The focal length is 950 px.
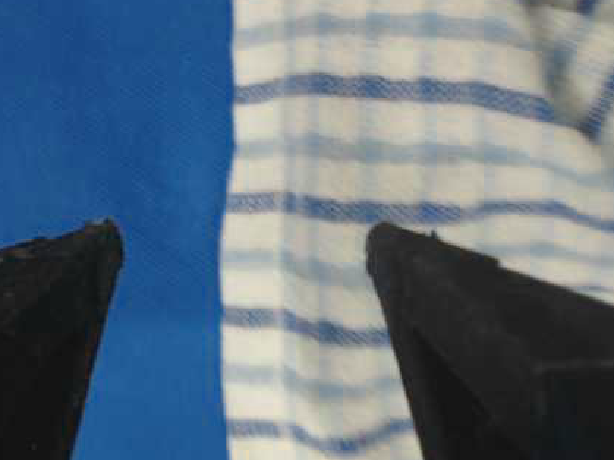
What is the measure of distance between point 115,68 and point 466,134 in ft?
0.289

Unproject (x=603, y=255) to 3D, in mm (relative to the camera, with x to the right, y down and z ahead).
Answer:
(69, 6, 229)

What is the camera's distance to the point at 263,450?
23.5 centimetres

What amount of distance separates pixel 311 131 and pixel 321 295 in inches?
1.56

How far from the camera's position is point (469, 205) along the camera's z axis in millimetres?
226

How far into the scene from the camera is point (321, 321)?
0.763 feet

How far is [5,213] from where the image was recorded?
9.16 inches

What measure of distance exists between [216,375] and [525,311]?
0.147m

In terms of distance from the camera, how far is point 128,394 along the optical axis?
0.233 metres

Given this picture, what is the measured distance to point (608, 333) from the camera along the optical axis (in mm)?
92

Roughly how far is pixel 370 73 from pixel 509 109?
33 mm

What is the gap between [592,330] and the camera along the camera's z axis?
0.093 meters

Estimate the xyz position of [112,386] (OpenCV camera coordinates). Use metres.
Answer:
(-0.048, 0.038, 0.233)

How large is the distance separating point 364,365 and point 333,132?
5.7 centimetres

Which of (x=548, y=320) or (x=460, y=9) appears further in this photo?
(x=460, y=9)

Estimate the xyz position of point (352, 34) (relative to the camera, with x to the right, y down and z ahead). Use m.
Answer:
(0.011, -0.047, 0.228)

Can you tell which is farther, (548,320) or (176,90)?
(176,90)

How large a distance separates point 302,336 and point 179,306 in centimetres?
3.1

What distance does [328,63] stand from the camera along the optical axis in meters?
0.227

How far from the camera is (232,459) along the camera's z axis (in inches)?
9.26
